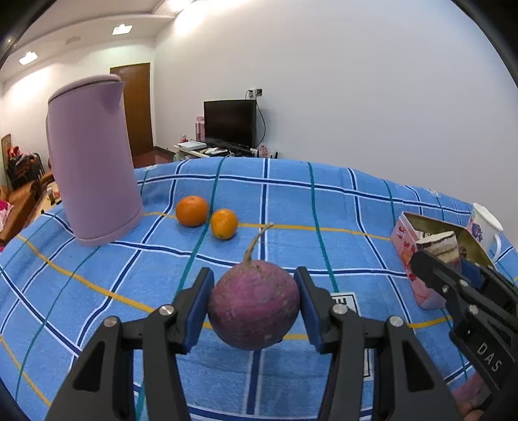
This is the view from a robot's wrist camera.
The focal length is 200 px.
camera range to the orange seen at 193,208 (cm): 26.3
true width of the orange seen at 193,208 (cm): 4.7
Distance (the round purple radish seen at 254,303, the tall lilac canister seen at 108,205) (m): 0.247
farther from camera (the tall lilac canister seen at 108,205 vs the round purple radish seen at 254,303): tall lilac canister
